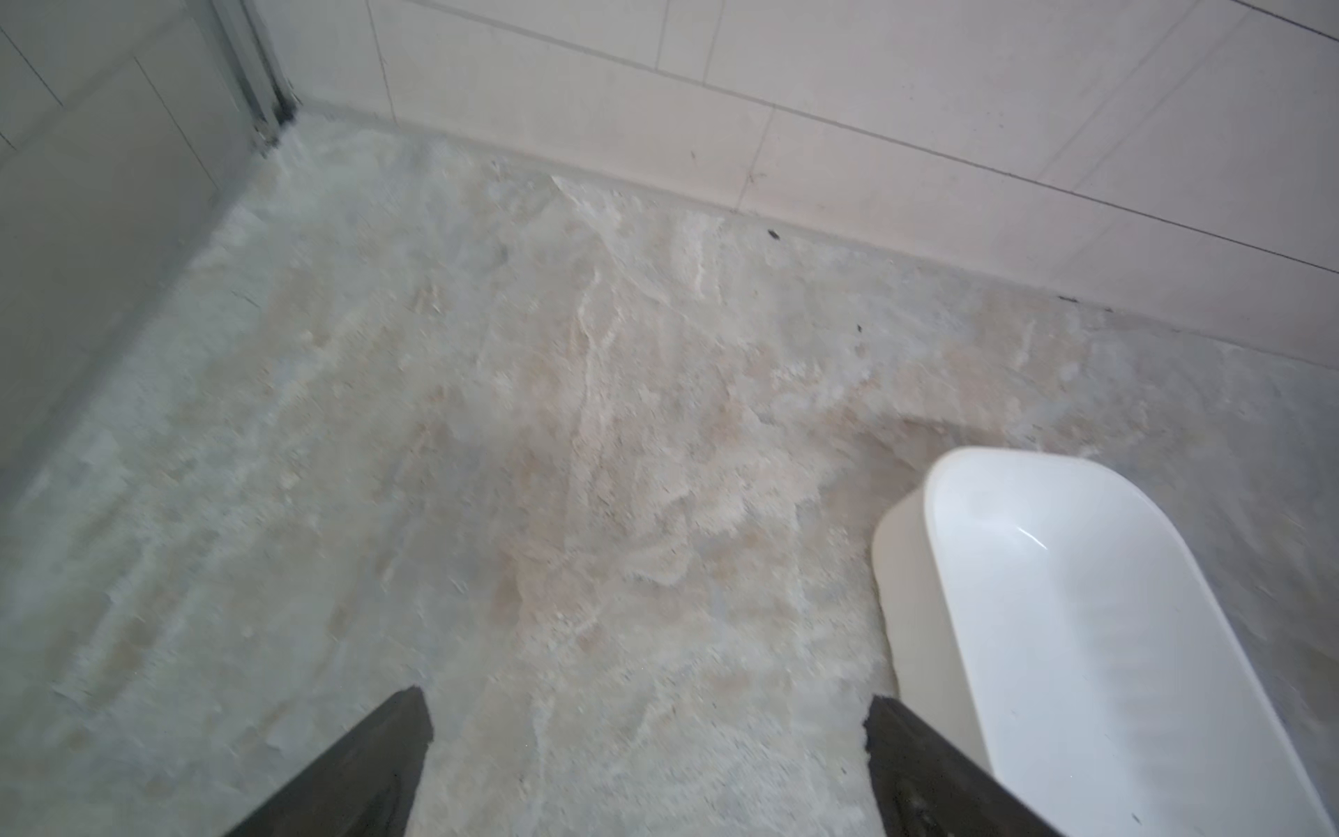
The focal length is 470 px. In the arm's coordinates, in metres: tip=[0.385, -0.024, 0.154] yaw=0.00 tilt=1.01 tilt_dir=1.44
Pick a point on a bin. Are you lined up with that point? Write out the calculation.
Bin: at (906, 614)
Going straight down, the gripper lands at: (594, 704)
Gap right in the image ≈ 0.161 m
Gap up in the image ≈ 0.039 m
Image right, in the arm's axes = (cos(yaw), sin(yaw)) = (cos(0.00), sin(0.00)) = (1.000, 0.000)
Image up, in the arm's axes = (-sin(yaw), cos(yaw)) = (0.000, 1.000)
Move = gap right · image right + gap up · image up = 0.161 · (1.000, 0.000) + 0.039 · (0.000, 1.000) = (0.161, 0.039) m
Goal = tip + move = (0.385, -0.024) + (0.161, 0.039) = (0.546, 0.015) m
Distance to move = √(0.161² + 0.039²) = 0.166 m
Lined up (within 0.02 m)? 0.166 ≥ 0.02, so no
